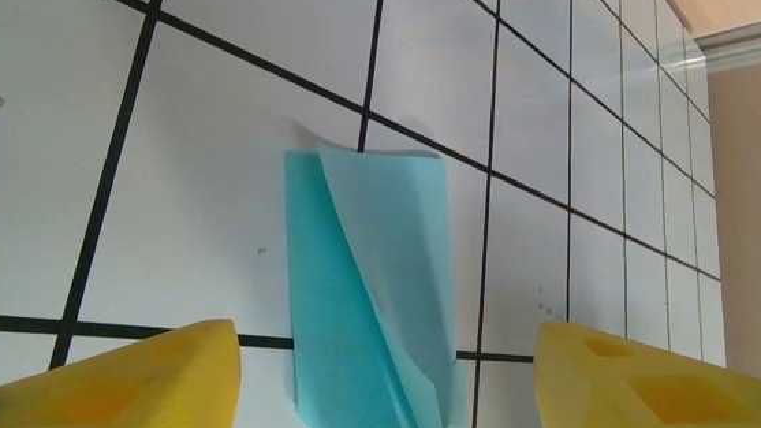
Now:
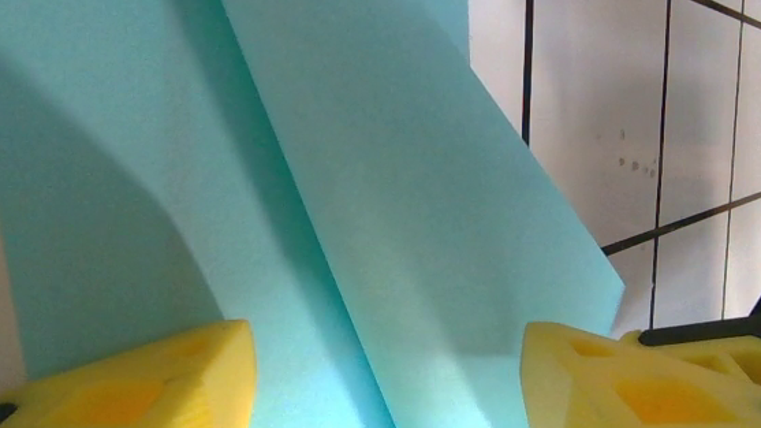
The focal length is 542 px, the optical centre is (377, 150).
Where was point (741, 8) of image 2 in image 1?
[623, 228]
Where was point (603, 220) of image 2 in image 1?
[528, 338]
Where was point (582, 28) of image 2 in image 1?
[515, 223]
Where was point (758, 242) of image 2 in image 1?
hidden
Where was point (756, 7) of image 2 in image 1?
[635, 231]
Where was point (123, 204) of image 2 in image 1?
[333, 256]
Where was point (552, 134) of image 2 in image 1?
[498, 276]
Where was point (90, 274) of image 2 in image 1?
[320, 279]
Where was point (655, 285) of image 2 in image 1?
hidden
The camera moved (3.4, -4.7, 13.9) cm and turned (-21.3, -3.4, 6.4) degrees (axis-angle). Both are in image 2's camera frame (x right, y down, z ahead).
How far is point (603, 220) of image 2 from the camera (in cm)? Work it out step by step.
In image 1: (528, 338)
Lens distortion: small
With the camera's turn undone = (528, 338) rotated by (21.3, 3.4, -6.4) degrees = (563, 112)
Parallax in y = 112 - 220 = -108 px
Pixels from centre = 112 - 150 = -38 px
Depth = (focal length * move down - pixels from centre * move ahead) / parallax = (542 * (-4.7) - (-38) * 13.9) / (-108) = (-2547.4 - (-528.2)) / (-108) = -2019.2 / (-108) = 18.7 cm
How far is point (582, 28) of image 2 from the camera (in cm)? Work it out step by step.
In image 1: (515, 223)
Lens distortion: small
With the camera's turn undone = (515, 223) rotated by (21.3, 3.4, -6.4) degrees = (550, 0)
Parallax in x = 550 - 582 = -32 px
Pixels from centre = 550 - 377 = 173 px
Depth = (focal length * move right - pixels from centre * move ahead) / parallax = (542 * 3.4 - 173 * 13.9) / (-32) = (1842.8 - 2404.7) / (-32) = -561.9 / (-32) = 17.6 cm
